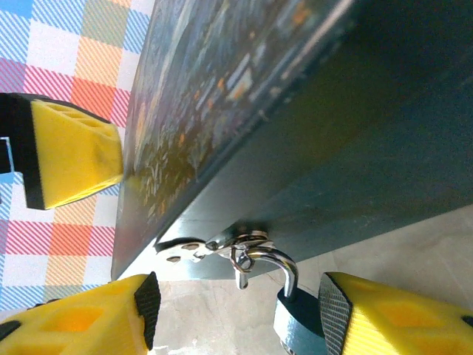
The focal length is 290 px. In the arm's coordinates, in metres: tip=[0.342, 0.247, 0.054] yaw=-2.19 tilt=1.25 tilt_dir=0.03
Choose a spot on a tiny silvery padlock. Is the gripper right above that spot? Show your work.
Tiny silvery padlock: pixel (298, 325)
Going straight down, the gripper lands at: (288, 288)
Error right in the picture ≈ 0.001 m
Error up in the picture ≈ -0.012 m
Picture right, in the arm's axes = (cos(yaw), sin(yaw)) = (cos(-2.19), sin(-2.19)) = (-0.580, -0.814)
Picture up, in the arm's axes = (-sin(yaw), cos(yaw)) = (0.814, -0.580)
Move = error right * picture right + error up * picture up = 0.001 * (-0.580, -0.814) + (-0.012) * (0.814, -0.580) = (-0.010, 0.006) m
Goal = tip + move = (0.342, 0.247) + (-0.010, 0.006) = (0.332, 0.253) m
Length of the move = sqrt((-0.010)^2 + 0.006^2) = 0.012 m
Lined up (within 0.02 m)? 0.012 < 0.02, so yes
